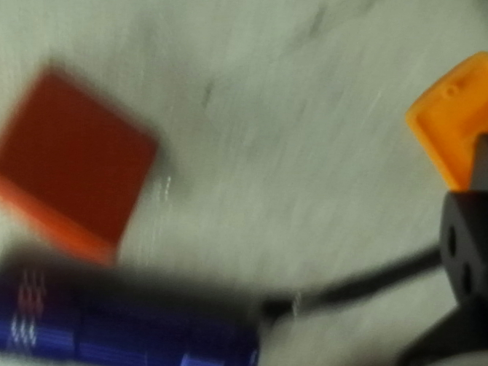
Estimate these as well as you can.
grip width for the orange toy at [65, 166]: 4.0 cm
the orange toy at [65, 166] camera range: 20.5 cm
